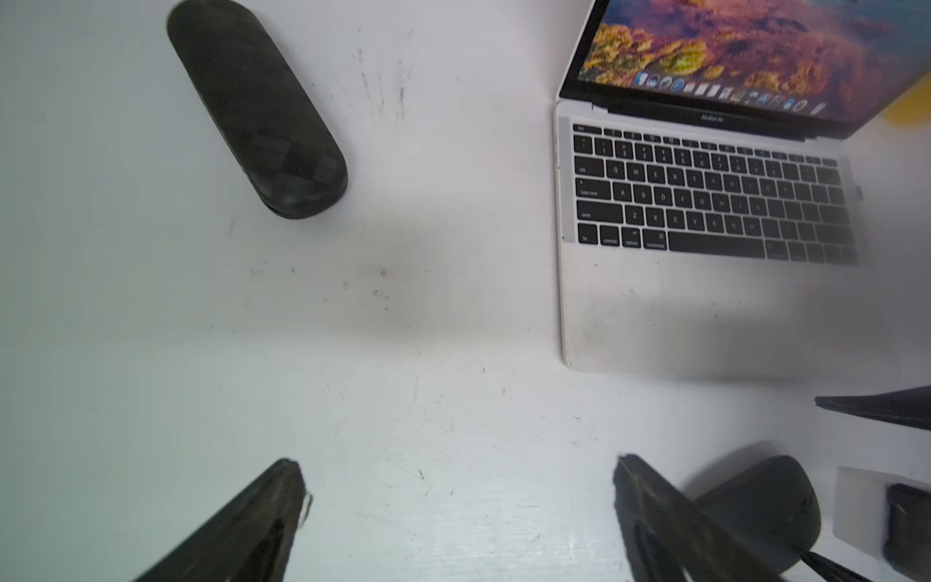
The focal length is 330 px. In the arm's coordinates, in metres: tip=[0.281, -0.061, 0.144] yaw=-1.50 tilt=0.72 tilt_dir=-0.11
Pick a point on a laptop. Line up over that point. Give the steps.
Laptop: pixel (706, 303)
Going straight down, the gripper lands at: (430, 413)
Gap right in the picture ≈ 0.223 m
Gap up in the picture ≈ 0.075 m
Picture right, in the arm's axes = (cos(yaw), sin(yaw)) = (cos(-1.50), sin(-1.50)) = (0.071, -0.997)
Picture up, in the arm's axes = (-sin(yaw), cos(yaw)) = (0.997, 0.071)
Move = gap right × picture right + gap up × picture up = 0.223 × (0.071, -0.997) + 0.075 × (0.997, 0.071) = (0.091, -0.217) m
New position = tip + move = (0.281, -0.061) + (0.091, -0.217) = (0.372, -0.278) m
Length of the move = √(0.091² + (-0.217)²) = 0.235 m
Already lined up (within 0.02 m)? 0.235 ≥ 0.02, so no
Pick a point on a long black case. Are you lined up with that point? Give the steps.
Long black case: pixel (257, 110)
Going straight down, the gripper lands at: (430, 413)
Gap right in the picture ≈ -0.116 m
Gap up in the picture ≈ 0.178 m
Picture right, in the arm's axes = (cos(yaw), sin(yaw)) = (cos(-1.50), sin(-1.50)) = (0.071, -0.997)
Picture up, in the arm's axes = (-sin(yaw), cos(yaw)) = (0.997, 0.071)
Move = gap right × picture right + gap up × picture up = -0.116 × (0.071, -0.997) + 0.178 × (0.997, 0.071) = (0.169, 0.128) m
New position = tip + move = (0.281, -0.061) + (0.169, 0.128) = (0.450, 0.067) m
Length of the move = √(0.169² + 0.128²) = 0.212 m
Lined up (within 0.02 m)? 0.212 ≥ 0.02, so no
